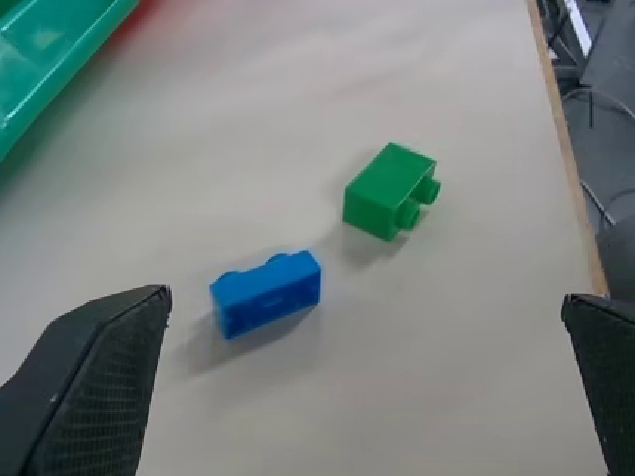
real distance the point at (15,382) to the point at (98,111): 199 millimeters.
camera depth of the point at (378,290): 181 millimeters.
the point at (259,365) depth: 161 millimeters.
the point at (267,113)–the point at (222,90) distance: 26 millimeters.
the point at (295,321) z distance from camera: 173 millimeters.
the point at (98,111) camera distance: 244 millimeters.
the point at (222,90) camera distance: 257 millimeters.
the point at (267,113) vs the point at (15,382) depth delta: 179 millimeters.
